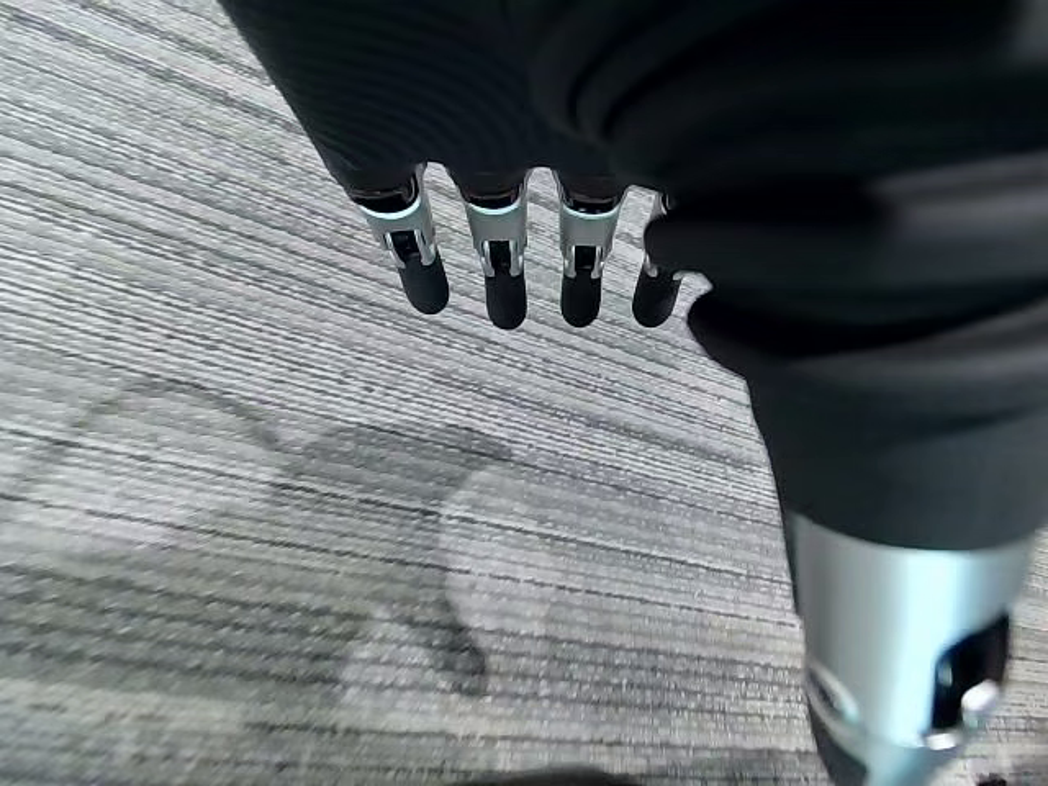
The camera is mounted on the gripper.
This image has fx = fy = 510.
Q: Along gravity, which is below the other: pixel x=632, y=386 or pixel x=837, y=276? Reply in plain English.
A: Pixel x=632, y=386 is lower.
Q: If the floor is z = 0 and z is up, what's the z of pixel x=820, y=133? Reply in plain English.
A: It's 26cm up.
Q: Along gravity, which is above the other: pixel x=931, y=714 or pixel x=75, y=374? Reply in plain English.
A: Pixel x=931, y=714 is higher.
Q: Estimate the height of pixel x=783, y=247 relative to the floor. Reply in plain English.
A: Its height is 25cm.
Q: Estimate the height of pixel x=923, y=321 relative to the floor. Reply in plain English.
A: It's 26cm up.
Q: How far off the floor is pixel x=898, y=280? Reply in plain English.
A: Its height is 26cm.
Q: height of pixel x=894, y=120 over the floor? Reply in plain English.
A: It's 27cm up.
